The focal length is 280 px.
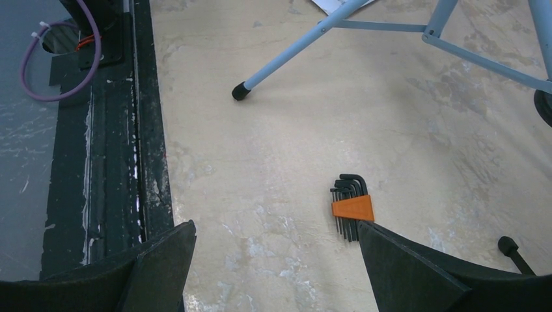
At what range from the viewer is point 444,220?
0.325 meters

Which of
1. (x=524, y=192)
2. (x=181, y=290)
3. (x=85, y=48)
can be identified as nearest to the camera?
(x=181, y=290)

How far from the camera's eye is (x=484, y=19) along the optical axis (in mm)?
469

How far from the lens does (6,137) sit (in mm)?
397

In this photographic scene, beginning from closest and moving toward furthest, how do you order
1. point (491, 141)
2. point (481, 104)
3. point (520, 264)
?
point (520, 264), point (491, 141), point (481, 104)

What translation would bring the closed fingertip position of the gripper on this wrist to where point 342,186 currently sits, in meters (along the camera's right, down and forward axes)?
(0.075, -0.004, 0.188)

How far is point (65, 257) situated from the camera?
32.0 cm

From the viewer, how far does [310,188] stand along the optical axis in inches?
13.83

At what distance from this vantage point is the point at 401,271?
0.316 ft

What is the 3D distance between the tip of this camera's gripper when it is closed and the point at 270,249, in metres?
0.188

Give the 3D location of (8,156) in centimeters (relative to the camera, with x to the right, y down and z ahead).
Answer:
(-37.3, -0.4, 38.3)

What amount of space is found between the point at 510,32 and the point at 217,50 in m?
0.479

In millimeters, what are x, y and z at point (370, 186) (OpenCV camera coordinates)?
(110, 34, 349)

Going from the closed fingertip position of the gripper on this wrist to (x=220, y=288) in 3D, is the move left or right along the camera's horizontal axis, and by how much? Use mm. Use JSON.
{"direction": "left", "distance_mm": 64}

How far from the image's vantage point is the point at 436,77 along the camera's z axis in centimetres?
42.0

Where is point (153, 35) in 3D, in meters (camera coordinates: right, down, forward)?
(-0.224, -0.218, 0.492)

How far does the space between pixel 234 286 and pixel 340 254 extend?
12.2cm

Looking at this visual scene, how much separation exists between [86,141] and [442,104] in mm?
503

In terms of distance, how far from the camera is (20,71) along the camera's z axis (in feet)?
1.466

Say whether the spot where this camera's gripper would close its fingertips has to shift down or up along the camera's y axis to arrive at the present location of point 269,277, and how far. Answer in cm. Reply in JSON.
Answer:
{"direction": "down", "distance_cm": 9.4}

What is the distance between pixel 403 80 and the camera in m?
0.419

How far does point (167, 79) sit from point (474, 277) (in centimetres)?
46.7

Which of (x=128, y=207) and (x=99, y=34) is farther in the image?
(x=99, y=34)

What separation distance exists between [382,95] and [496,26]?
25.0 centimetres

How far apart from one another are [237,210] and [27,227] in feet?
0.840

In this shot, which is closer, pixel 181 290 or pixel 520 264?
pixel 181 290

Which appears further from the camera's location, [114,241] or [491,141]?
[491,141]
